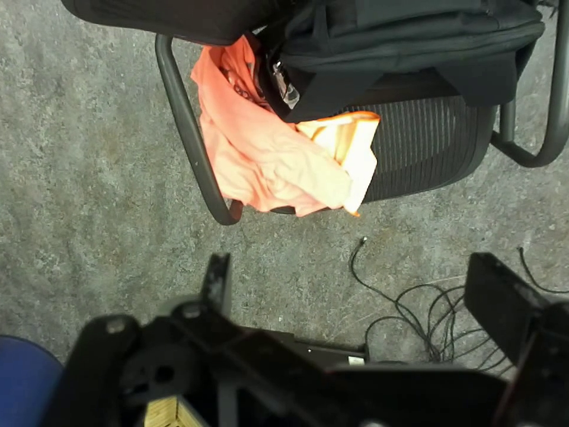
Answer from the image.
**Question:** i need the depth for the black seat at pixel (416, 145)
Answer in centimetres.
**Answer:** The distance from the camera to the black seat at pixel (416, 145) is 92.2 centimetres.

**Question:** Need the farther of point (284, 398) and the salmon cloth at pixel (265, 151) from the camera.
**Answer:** Of point (284, 398) and the salmon cloth at pixel (265, 151), the camera is farther from the salmon cloth at pixel (265, 151).

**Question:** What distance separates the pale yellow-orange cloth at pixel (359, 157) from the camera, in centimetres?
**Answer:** The depth of the pale yellow-orange cloth at pixel (359, 157) is 90.3 centimetres.

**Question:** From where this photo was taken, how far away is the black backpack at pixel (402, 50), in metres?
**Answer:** From the viewpoint of this photo, the black backpack at pixel (402, 50) is 0.439 metres away.

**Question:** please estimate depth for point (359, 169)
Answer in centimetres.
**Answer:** The distance between the lens and point (359, 169) is 92.1 centimetres.

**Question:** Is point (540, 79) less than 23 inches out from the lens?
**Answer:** Nope

